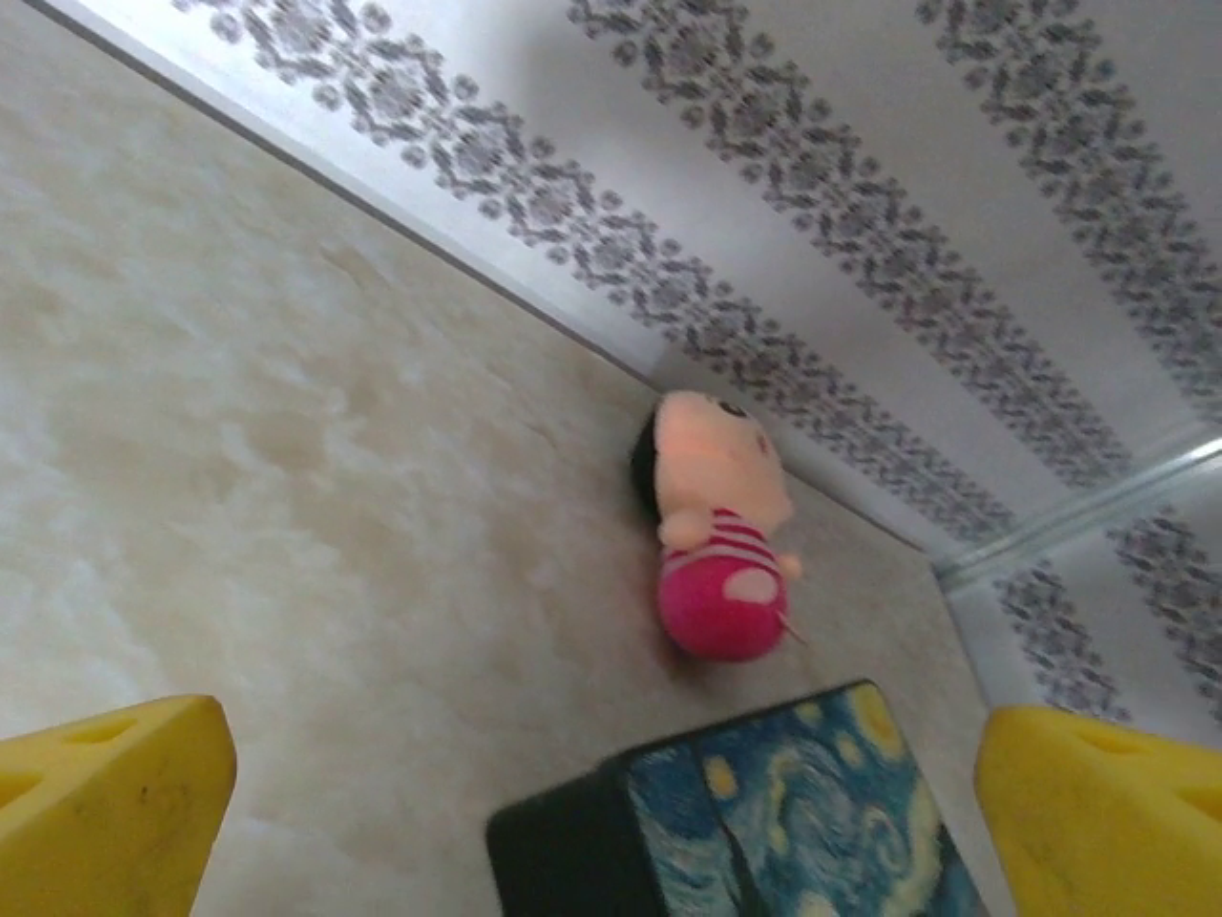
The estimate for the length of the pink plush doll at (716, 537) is 0.170 m.
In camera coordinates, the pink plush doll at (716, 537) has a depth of 0.456 m.
